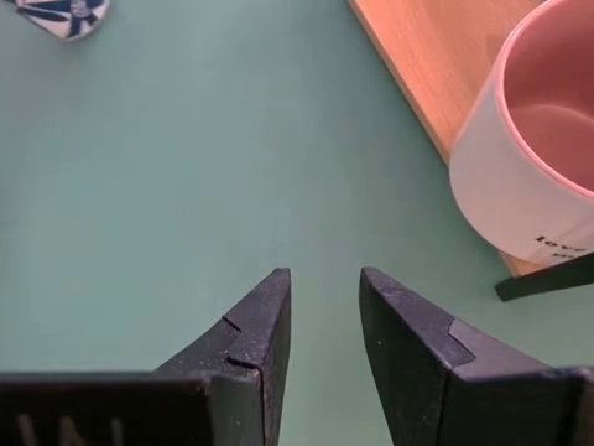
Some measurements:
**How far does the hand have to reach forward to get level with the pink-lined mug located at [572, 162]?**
4.6 in

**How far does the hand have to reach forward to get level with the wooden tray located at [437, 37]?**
8.0 in

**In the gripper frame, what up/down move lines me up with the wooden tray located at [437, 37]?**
Up by 3.0 in

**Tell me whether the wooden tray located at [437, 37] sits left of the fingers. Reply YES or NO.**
NO

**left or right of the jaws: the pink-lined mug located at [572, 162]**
Right

